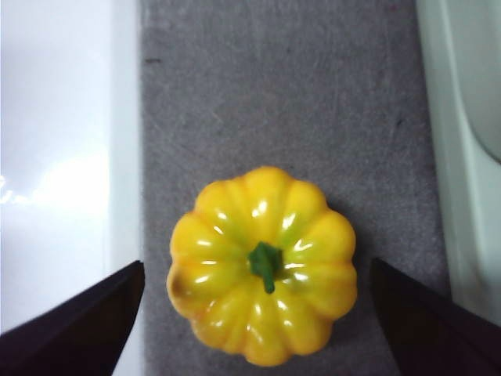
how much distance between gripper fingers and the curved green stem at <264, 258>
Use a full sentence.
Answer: Measured at the fingertips, my distance to the curved green stem at <264, 258> is 1 cm.
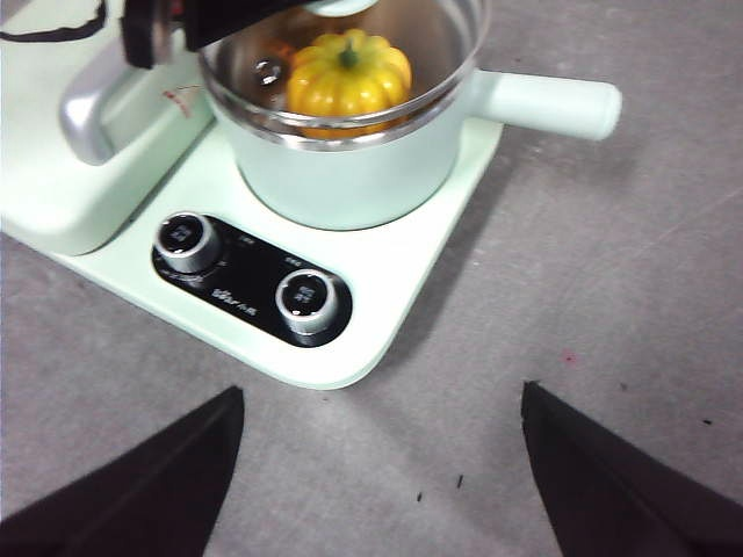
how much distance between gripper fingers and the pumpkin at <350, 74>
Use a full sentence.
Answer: Measured at the fingertips, my distance to the pumpkin at <350, 74> is 25 cm.
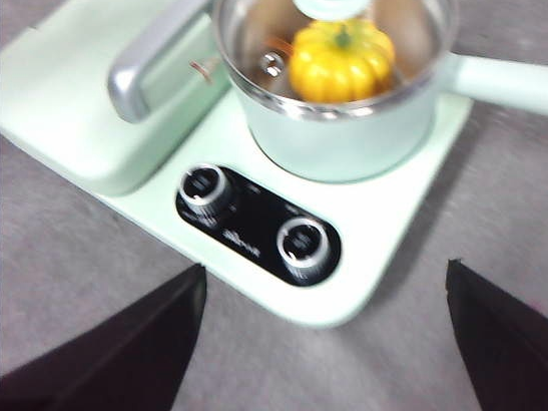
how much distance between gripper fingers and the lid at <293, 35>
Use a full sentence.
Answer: Measured at the fingertips, my distance to the lid at <293, 35> is 27 cm.
